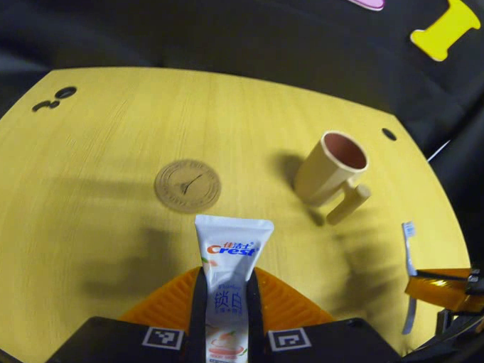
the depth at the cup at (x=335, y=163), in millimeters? 247 mm, roughly.
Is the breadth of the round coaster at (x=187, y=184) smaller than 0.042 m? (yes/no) No.
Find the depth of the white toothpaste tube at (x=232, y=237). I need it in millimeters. I'd estimate 132 mm.
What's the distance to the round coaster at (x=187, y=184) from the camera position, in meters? Close to 0.320 m.
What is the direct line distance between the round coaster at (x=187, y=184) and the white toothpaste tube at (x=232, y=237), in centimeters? They're about 19.9 cm apart.
